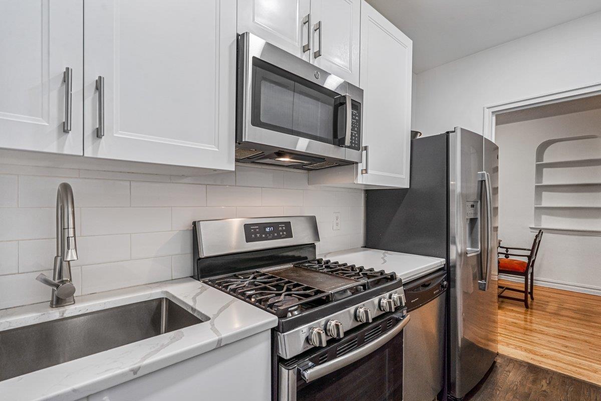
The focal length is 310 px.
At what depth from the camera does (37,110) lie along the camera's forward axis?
75cm

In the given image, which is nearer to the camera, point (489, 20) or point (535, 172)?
point (489, 20)

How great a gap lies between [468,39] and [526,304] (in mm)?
2949

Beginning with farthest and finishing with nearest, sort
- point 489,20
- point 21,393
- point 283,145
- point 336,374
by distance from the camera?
point 489,20 → point 283,145 → point 336,374 → point 21,393

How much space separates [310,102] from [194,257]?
33.8 inches

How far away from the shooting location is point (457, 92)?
296 cm

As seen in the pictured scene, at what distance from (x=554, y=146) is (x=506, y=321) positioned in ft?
8.96

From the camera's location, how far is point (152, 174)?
1.29 metres

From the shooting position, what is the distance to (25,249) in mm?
1009

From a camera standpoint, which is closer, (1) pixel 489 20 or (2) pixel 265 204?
(2) pixel 265 204

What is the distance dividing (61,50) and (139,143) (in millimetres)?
279

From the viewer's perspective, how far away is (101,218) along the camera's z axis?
3.78 feet

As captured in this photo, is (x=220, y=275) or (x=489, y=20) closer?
(x=220, y=275)

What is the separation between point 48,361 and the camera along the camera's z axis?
93cm

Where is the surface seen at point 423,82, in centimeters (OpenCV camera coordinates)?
(129, -123, 323)

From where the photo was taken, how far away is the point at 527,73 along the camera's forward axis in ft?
8.36

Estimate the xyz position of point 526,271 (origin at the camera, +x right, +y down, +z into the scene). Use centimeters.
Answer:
(252, 80, 345)

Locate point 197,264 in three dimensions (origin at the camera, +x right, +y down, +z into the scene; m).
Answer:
(-0.45, 0.28, 1.33)

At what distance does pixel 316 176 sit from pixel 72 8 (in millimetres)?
1326

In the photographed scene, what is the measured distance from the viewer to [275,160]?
1.51 m

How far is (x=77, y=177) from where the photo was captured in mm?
1103

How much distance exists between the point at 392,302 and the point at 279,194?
32.7 inches

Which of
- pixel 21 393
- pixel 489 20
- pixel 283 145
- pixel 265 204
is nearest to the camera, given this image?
pixel 21 393
